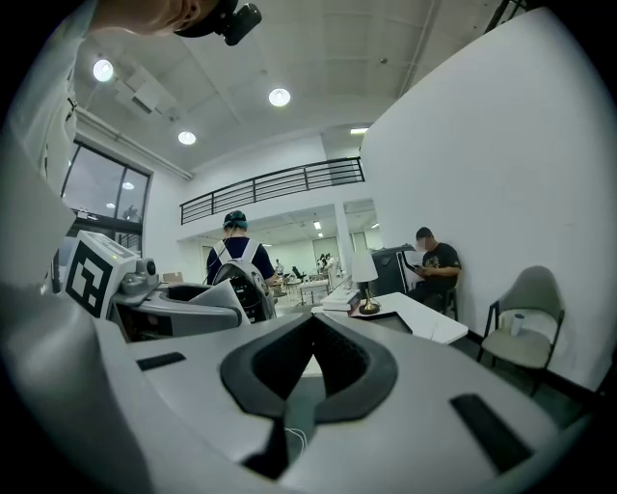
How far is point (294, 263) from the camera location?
22.244 feet

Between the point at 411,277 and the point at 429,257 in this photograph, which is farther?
the point at 411,277

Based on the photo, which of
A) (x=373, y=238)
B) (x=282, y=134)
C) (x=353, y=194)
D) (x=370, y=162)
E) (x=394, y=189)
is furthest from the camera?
(x=373, y=238)

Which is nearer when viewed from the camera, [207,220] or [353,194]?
[353,194]

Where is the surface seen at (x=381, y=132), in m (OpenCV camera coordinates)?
(1.254, -2.024, 2.109)

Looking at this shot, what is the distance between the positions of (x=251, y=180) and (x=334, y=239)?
429.2cm

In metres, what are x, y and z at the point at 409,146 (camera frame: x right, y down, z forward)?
(1.308, -1.321, 1.523)

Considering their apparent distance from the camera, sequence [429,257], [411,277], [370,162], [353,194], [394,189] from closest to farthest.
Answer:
[429,257]
[411,277]
[394,189]
[370,162]
[353,194]

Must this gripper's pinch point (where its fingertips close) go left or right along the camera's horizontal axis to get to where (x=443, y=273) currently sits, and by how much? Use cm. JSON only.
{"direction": "right", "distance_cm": 130.0}

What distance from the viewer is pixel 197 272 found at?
4672 mm

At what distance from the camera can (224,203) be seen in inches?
157.95

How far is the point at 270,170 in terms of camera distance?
13.031 ft

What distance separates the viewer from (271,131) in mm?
3814

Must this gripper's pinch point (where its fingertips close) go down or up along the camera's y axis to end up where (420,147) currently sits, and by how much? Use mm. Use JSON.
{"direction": "up", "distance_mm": 1223}

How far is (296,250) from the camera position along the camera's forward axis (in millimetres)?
6844

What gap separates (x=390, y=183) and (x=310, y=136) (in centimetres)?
324.5

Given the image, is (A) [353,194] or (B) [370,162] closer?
(B) [370,162]

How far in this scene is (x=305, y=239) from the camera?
686.6 cm

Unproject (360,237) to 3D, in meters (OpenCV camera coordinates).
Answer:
(2.798, -0.368, 8.237)

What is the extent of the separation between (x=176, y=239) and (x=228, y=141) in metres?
3.83

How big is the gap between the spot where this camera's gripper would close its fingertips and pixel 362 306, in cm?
91.4

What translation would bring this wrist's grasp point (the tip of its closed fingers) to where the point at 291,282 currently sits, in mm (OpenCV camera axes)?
(-841, 1523, 5753)

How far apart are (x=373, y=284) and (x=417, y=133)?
201.3 centimetres

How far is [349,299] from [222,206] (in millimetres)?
4613

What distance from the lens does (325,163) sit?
3.72 m

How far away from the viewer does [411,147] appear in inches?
58.60

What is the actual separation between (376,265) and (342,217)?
1.92 meters
